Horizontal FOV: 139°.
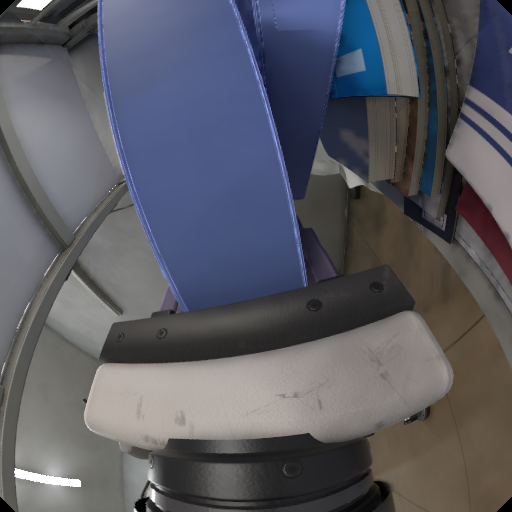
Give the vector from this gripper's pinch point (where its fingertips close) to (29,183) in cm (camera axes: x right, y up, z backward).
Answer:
(-34.2, 9.6, -2.5)

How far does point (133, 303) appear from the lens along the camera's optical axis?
3.622 ft

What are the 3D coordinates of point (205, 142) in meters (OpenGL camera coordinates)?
(-0.016, 0.037, -0.060)

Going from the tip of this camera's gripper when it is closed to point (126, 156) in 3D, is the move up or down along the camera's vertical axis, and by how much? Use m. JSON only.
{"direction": "up", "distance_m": 0.020}

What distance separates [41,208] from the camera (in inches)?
8.09

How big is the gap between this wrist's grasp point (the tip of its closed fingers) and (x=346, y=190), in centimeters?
73.7

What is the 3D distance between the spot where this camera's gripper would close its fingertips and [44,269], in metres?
0.34

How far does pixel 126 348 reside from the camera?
0.06 metres

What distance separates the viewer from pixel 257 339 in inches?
2.15

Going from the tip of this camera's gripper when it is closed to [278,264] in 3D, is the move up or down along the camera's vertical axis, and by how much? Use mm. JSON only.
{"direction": "down", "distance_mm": 19}

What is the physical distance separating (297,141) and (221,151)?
85 mm

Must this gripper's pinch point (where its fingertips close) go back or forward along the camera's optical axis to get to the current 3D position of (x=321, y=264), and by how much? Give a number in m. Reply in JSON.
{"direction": "back", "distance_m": 0.061}

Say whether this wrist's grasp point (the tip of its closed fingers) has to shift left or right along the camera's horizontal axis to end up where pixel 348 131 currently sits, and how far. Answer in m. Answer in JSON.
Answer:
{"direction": "right", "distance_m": 0.069}

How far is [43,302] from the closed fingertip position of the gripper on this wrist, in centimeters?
30.3

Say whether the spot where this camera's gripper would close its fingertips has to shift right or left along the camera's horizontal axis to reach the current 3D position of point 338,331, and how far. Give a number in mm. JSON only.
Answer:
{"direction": "right", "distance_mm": 30}

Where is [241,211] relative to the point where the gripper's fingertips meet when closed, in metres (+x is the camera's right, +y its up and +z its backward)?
(0.003, -0.001, 0.081)

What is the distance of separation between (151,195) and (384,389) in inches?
3.48

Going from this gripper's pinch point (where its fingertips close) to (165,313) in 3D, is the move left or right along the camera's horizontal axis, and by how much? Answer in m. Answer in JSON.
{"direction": "left", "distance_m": 0.031}

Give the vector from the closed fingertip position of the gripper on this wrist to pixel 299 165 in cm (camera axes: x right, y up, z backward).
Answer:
(4.3, 5.7, -0.5)

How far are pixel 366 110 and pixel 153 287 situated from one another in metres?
1.14
